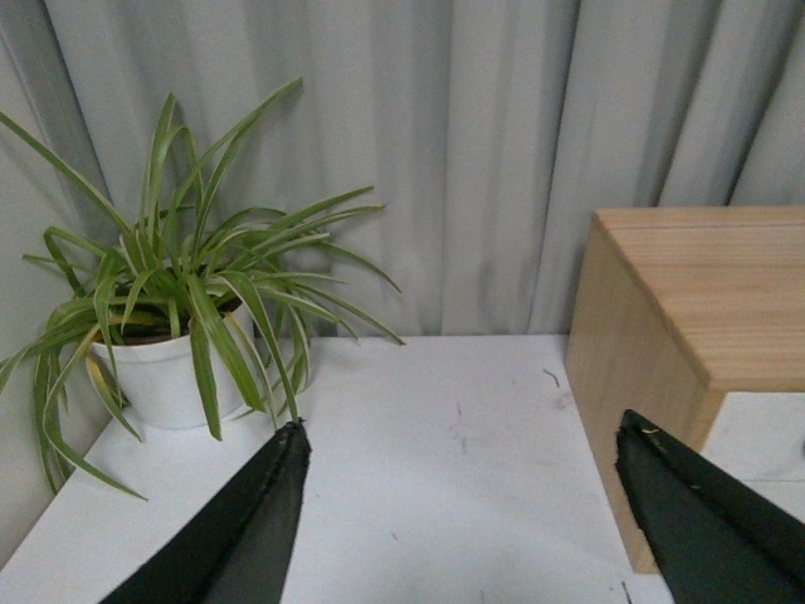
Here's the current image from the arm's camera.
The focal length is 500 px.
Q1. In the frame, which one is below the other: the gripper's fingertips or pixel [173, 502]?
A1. Pixel [173, 502]

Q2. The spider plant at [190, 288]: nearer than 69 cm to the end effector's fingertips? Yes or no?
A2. Yes

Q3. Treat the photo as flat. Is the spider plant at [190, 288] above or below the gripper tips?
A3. Above

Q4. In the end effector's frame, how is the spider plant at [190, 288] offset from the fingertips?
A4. Left: 20.3 cm; down: 14.4 cm; forward: 32.8 cm

